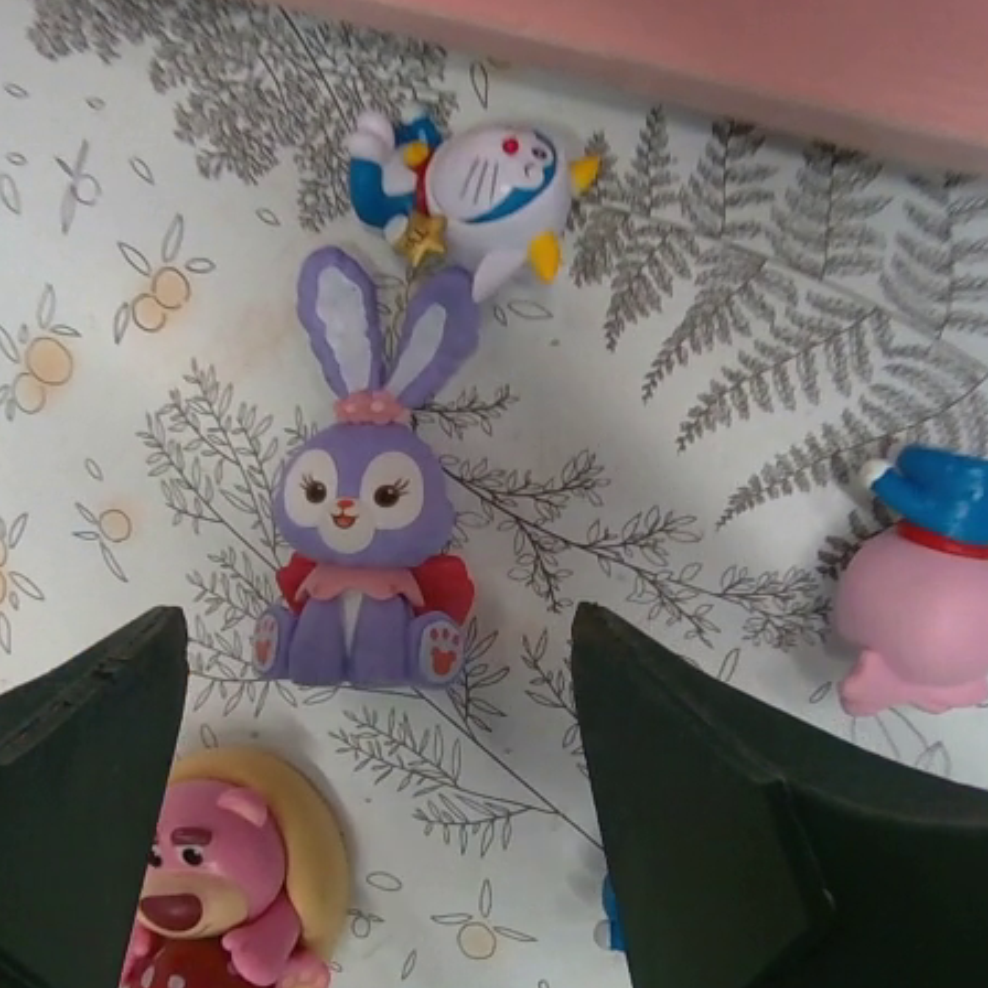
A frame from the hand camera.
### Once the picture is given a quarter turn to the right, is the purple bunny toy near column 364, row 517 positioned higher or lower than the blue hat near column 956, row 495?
higher

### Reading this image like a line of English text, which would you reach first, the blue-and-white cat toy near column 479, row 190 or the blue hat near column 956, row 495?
the blue-and-white cat toy

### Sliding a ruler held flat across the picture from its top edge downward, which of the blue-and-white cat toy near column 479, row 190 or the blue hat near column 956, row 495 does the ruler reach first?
the blue-and-white cat toy

